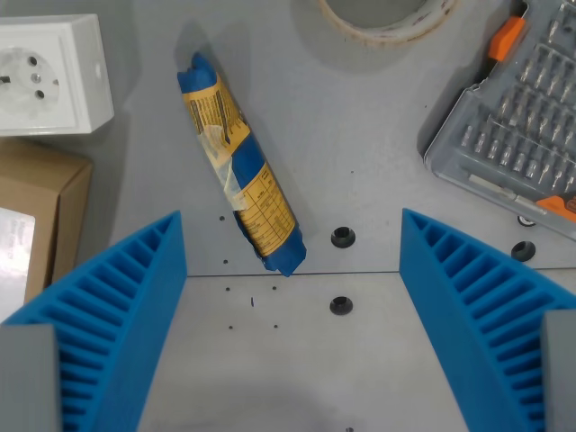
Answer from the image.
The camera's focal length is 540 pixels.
- Find a blue bag. Give the pixel, then the depth in centimetres.
= (238, 164), 34.2 centimetres
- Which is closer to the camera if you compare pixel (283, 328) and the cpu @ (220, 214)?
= Cpu not visible
